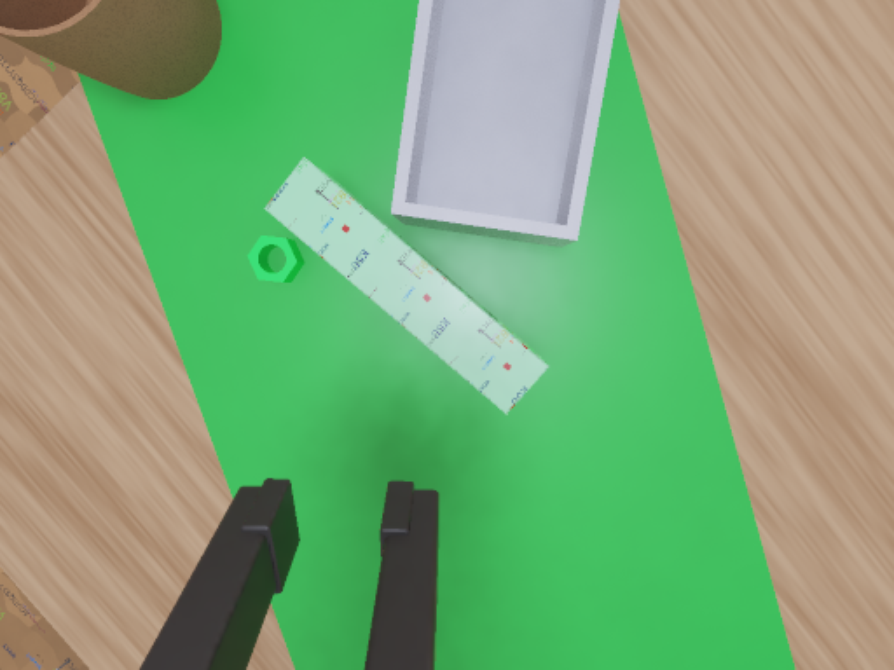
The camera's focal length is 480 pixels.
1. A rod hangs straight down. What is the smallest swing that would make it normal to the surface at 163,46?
Roughly 86 degrees
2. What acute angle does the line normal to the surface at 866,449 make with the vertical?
Roughly 0 degrees
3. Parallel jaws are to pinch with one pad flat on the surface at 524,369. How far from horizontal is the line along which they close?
Roughly 90 degrees
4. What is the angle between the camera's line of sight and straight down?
Roughly 7 degrees
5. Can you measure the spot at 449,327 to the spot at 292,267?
Roughly 105 millimetres
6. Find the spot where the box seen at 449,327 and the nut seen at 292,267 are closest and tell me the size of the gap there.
Roughly 11 millimetres
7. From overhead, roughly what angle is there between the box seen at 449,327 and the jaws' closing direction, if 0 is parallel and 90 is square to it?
Roughly 39 degrees
